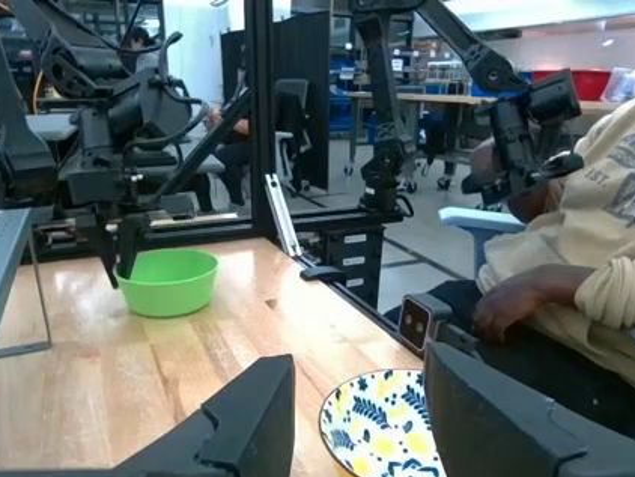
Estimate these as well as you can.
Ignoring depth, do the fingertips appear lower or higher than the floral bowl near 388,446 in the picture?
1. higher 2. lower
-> 1
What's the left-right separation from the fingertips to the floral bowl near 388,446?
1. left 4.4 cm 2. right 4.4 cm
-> 2
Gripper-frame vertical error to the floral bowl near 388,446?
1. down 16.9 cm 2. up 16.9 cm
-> 1
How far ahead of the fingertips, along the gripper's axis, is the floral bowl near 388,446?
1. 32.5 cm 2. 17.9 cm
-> 2
